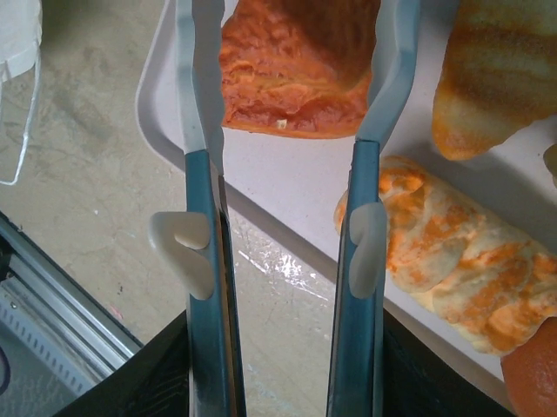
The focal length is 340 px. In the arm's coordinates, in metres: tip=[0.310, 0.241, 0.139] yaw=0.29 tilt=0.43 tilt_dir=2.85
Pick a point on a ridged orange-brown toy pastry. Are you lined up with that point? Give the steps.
Ridged orange-brown toy pastry: at (297, 56)
Where the gripper would land: (283, 322)
Gap right in the image ~ -0.023 m (as if seen from straight overhead; perspective puts the point's pixel right of the landing spot)
Gap up in the image ~ 0.083 m
Image right, in the arm's axes = (cos(yaw), sin(yaw)) = (cos(0.29), sin(0.29)) = (0.958, 0.286)
Image up, in the arm's axes = (-sin(yaw), cos(yaw)) = (-0.286, 0.958)
Move = gap right * image right + gap up * image up = -0.023 * (0.958, 0.286) + 0.083 * (-0.286, 0.958) = (-0.046, 0.073) m
Goal = tip + move = (0.310, 0.241) + (-0.046, 0.073) = (0.264, 0.314) m
Length of the move = sqrt((-0.046)**2 + 0.073**2) = 0.086 m
Lined up (within 0.02 m)? 0.086 >= 0.02, so no
